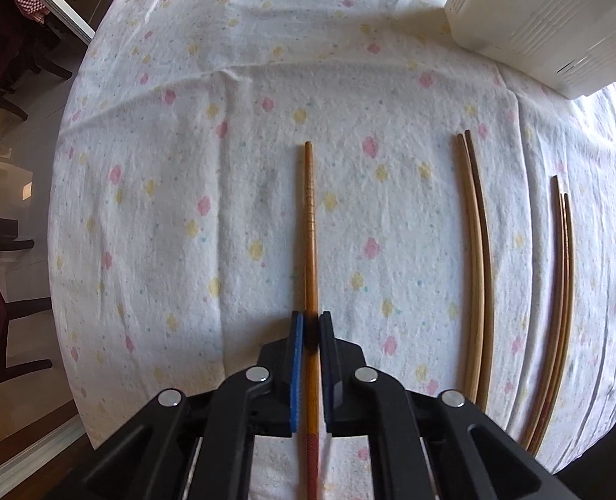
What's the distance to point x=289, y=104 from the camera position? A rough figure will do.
0.13 m
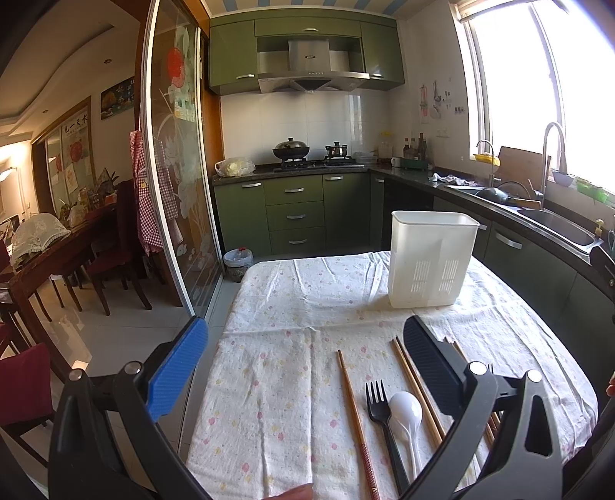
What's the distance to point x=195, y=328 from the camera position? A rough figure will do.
0.10 m
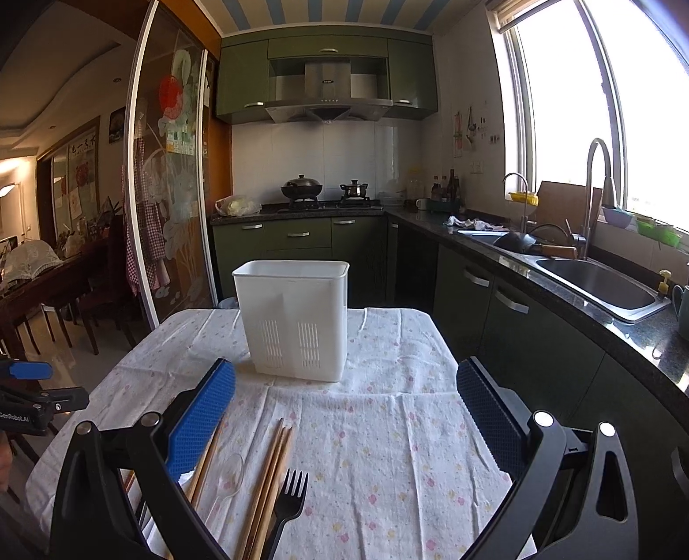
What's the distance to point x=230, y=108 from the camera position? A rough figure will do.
1.68 m
